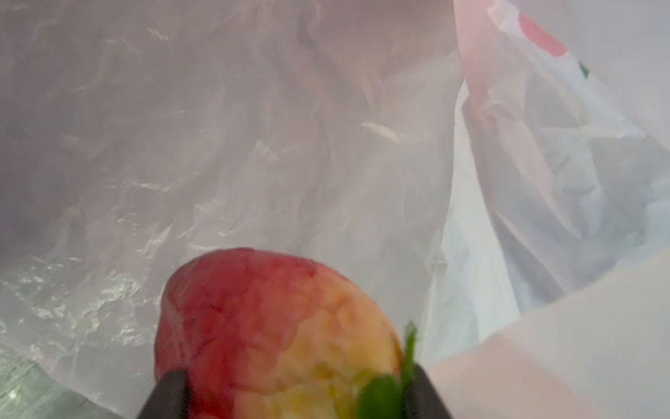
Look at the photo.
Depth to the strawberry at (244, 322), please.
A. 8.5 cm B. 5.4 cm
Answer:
A.
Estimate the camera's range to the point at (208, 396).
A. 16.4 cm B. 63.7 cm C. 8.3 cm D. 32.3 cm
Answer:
C.
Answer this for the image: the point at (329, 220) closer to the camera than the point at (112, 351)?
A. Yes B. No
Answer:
B.
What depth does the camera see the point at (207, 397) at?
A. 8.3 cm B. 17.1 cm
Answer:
A.
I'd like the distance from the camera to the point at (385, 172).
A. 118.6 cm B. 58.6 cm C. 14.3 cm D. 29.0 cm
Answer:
D.
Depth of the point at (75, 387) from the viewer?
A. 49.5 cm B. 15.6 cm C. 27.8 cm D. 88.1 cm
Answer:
B.
